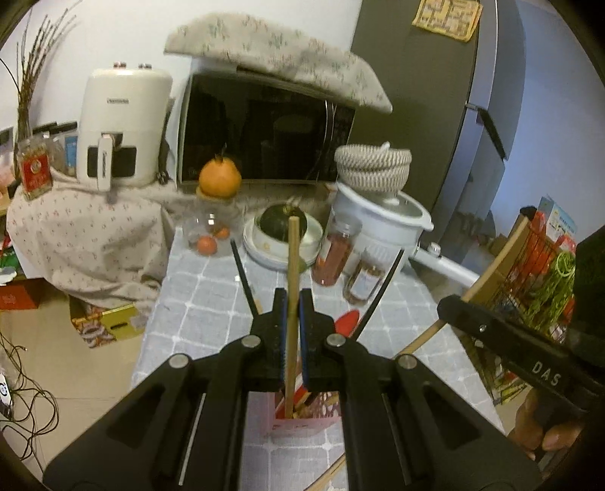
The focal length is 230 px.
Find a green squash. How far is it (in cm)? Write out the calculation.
Pixel: (274, 219)
Opposite edges: (276, 239), (289, 204)
Size in pixels = √((289 − 276)² + (239 − 204)²) = 37 px
True size ≈ 7.7 cm
Distance = focal length × true size ÷ size in pixels = 230 × 7.7 ÷ 37 = 47.9 cm
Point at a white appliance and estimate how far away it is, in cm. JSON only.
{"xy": [124, 104], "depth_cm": 32.9}
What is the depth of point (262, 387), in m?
0.06
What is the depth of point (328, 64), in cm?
43.6
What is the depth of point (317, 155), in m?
0.59
